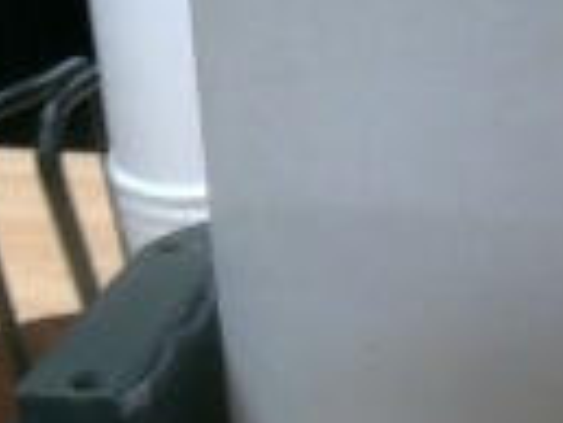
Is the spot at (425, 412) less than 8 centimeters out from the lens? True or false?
true
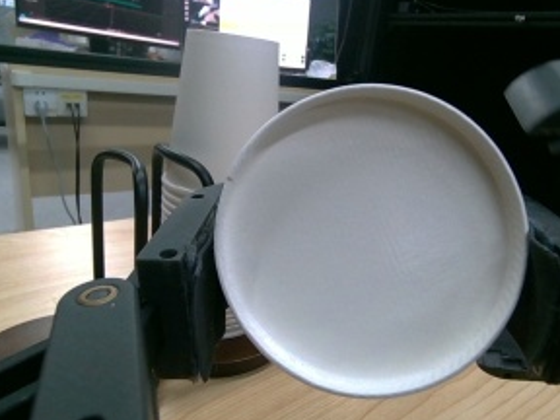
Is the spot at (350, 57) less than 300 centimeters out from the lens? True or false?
true
